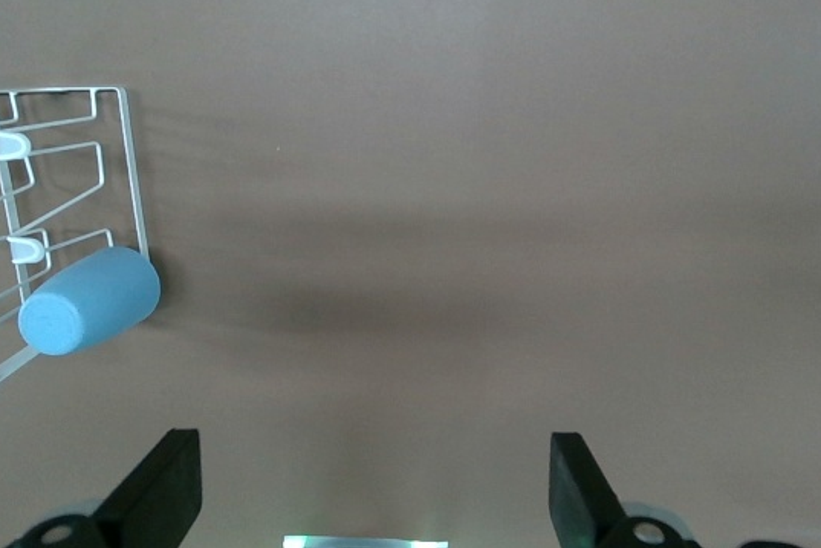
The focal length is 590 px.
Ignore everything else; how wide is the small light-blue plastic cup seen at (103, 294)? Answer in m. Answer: approximately 0.070 m
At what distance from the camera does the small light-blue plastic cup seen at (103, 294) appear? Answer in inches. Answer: approximately 19.5 in
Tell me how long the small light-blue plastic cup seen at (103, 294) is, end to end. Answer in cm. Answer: approximately 13.0 cm
